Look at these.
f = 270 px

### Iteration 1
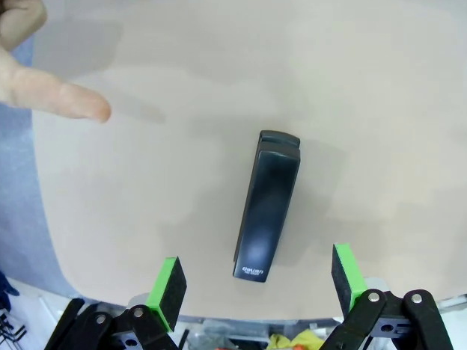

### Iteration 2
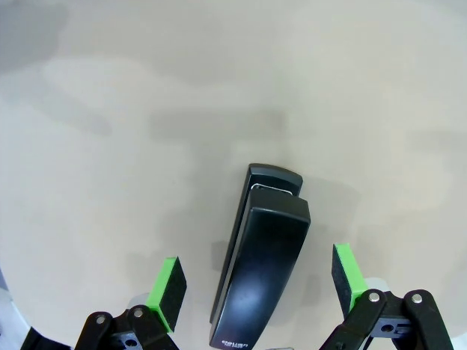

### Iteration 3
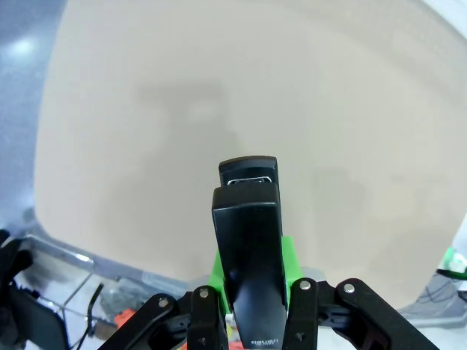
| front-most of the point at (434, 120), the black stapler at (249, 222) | the black stapler at (249, 222) |
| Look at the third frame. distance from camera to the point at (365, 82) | 9.9in |
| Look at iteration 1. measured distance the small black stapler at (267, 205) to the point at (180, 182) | 3.5in |
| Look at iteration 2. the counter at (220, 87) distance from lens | 6.0in |
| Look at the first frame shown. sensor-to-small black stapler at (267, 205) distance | 7.1in |
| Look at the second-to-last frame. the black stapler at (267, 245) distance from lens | 4.5in |
